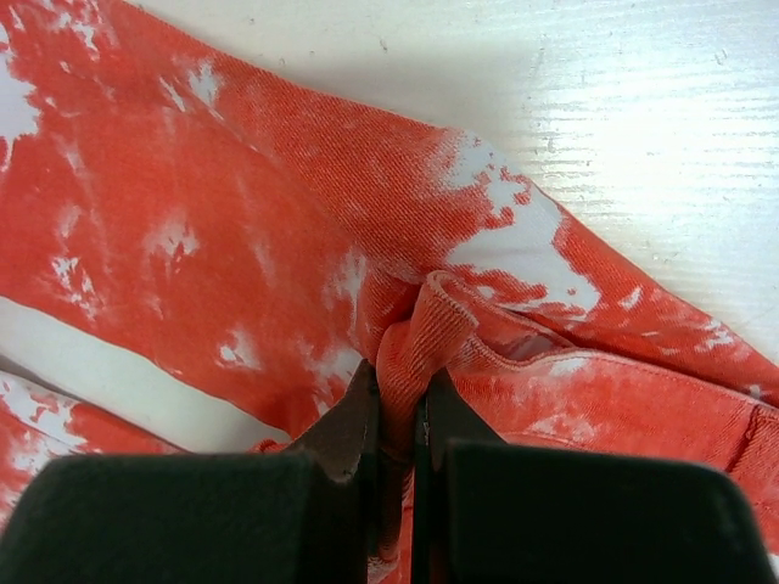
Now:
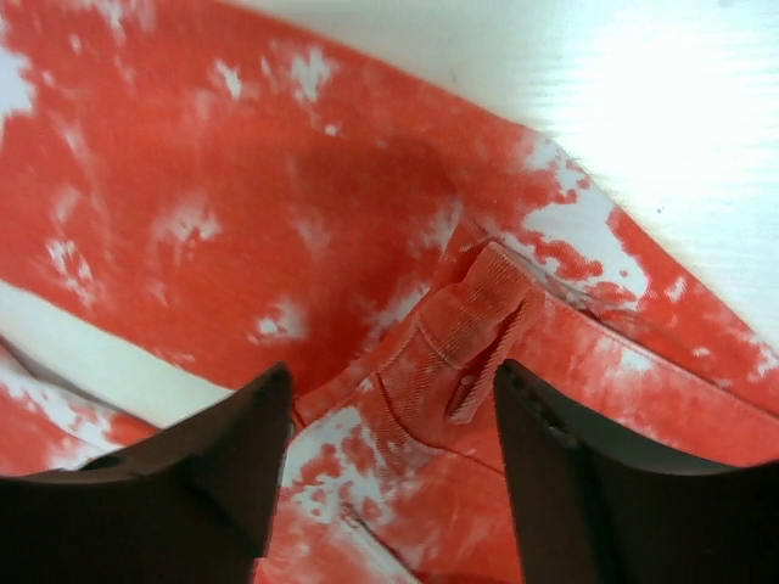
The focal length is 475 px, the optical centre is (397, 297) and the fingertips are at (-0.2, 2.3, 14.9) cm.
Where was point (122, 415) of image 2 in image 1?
[83, 405]
